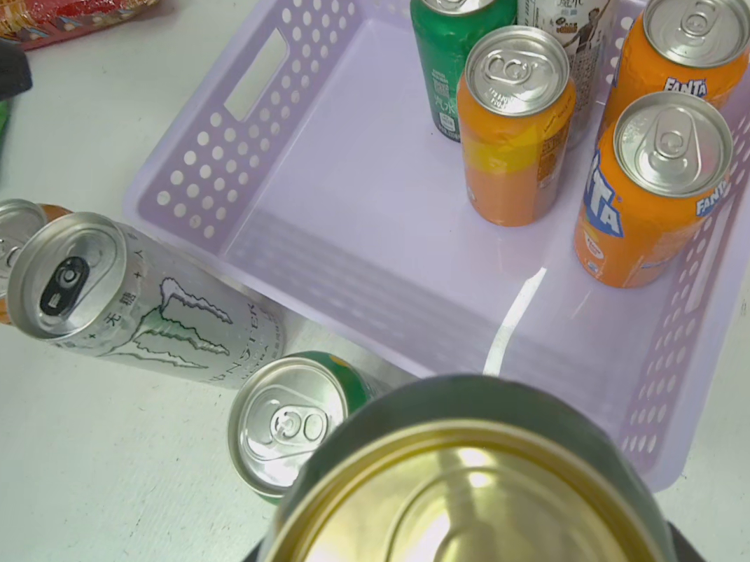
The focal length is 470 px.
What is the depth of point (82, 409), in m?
0.329
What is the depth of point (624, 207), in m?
0.230
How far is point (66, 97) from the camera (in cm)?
42.1
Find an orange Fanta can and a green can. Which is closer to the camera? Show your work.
Orange Fanta can: pixel (664, 152), depth ≈ 21.9 cm
Green can: pixel (463, 3), depth ≈ 26.1 cm
Compare the depths: 21.9 < 26.1
Closer to the camera: orange Fanta can
